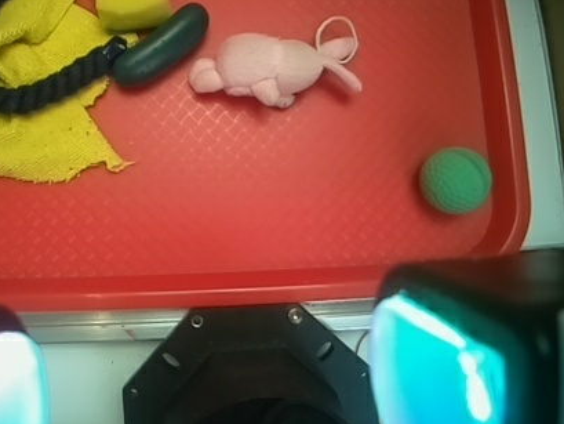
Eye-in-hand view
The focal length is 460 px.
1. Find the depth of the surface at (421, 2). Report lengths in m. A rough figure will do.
About 0.31 m.
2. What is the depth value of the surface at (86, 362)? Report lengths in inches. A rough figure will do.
About 11 in.
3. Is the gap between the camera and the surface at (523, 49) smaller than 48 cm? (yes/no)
Yes.
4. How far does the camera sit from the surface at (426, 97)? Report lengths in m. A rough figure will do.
About 0.31 m.
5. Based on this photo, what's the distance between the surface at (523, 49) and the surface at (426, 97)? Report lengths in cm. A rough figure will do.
About 9 cm.
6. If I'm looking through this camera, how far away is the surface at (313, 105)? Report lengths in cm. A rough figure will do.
About 30 cm.
